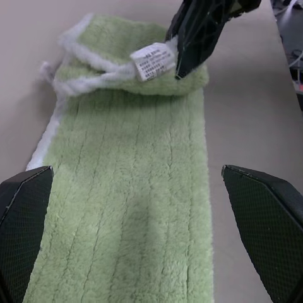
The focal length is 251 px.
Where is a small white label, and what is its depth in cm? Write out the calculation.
Position in the image: (153, 61)
Edges: (150, 45), (162, 73)
Span in the image = sqrt((162 - 150)^2 + (73 - 45)^2) = 30 px
Real span: about 2.0 cm
Distance from the camera = focal length * real span / span in the image = 251 * 2.0 / 30 = 16.7 cm
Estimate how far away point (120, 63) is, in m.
0.18
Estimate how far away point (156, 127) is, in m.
0.18
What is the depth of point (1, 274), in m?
0.06
